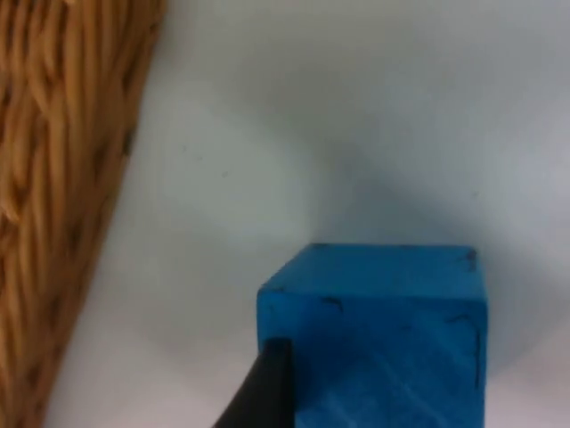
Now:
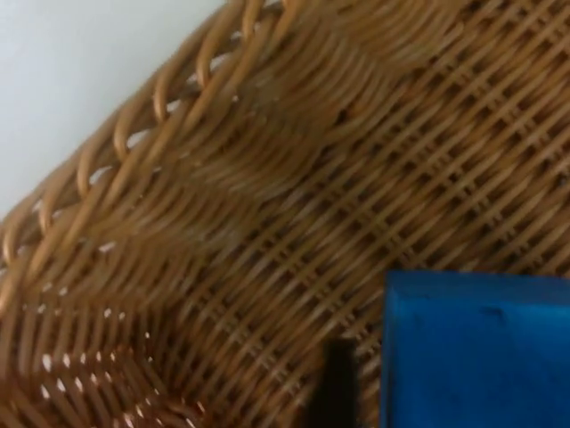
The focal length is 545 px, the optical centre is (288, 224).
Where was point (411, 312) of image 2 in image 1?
moved
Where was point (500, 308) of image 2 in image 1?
moved
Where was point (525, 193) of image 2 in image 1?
out of view
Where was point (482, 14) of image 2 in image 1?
out of view
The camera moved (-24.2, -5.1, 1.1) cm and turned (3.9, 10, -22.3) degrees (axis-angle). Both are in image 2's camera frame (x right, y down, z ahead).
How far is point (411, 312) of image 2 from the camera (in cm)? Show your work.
Match in image 1: it moved, so can't triangulate
Estimated depth ≈ 10.4 cm
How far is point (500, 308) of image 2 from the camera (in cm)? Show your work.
Match in image 1: it moved, so can't triangulate
Estimated depth ≈ 10.2 cm
